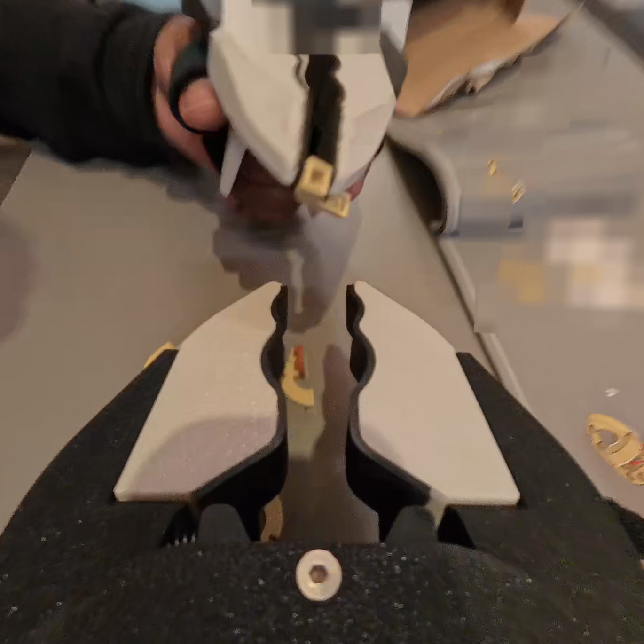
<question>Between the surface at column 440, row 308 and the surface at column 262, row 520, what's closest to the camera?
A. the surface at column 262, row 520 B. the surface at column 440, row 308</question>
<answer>A</answer>
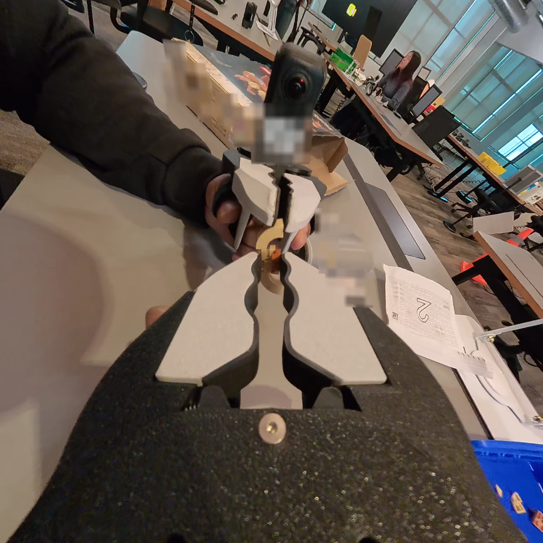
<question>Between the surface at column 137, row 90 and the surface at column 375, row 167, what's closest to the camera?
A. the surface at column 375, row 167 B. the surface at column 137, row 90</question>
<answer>B</answer>
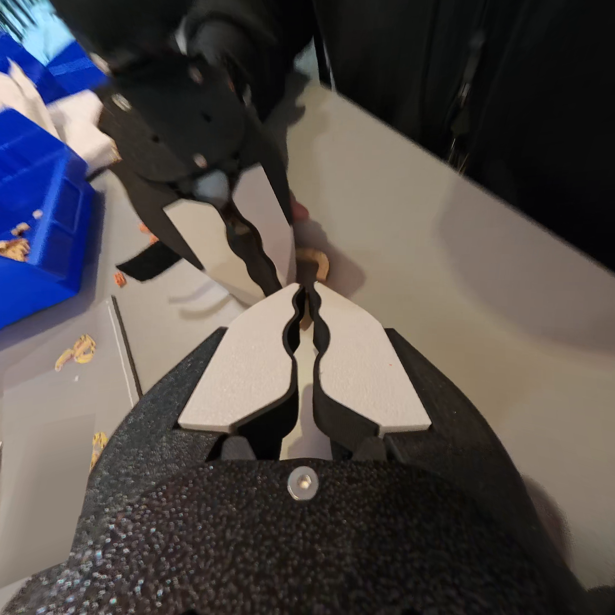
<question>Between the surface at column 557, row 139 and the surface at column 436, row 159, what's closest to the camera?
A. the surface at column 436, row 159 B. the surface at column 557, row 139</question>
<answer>B</answer>
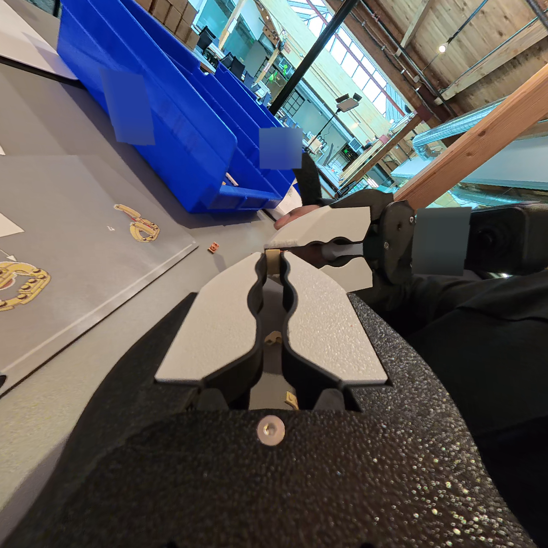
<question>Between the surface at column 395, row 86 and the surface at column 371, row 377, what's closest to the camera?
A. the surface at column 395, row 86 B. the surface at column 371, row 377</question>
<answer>B</answer>
